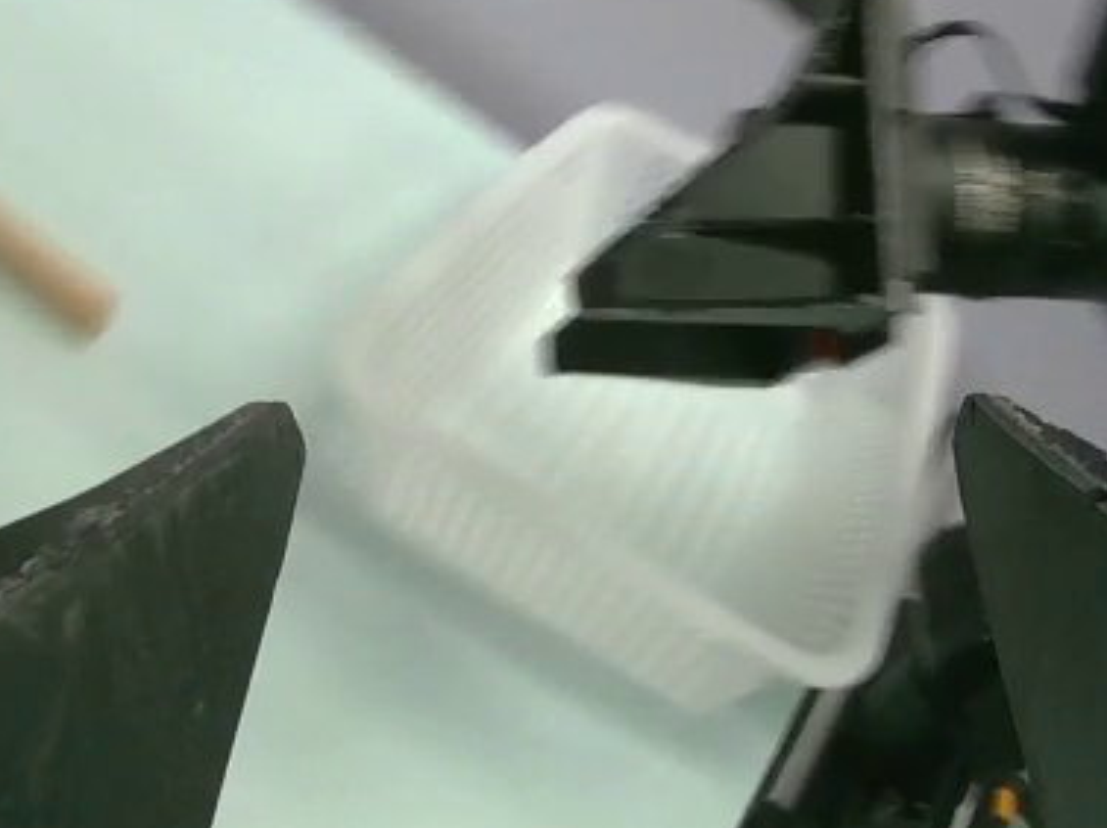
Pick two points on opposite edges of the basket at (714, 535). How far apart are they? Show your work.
Actual size ≈ 27.2 cm
Edges: (418, 260), (906, 559)
Size in pixels = √((906 - 418)² + (559 - 260)²) = 572 px
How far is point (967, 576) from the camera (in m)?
0.485
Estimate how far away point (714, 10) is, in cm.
78.0
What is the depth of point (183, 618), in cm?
11.3
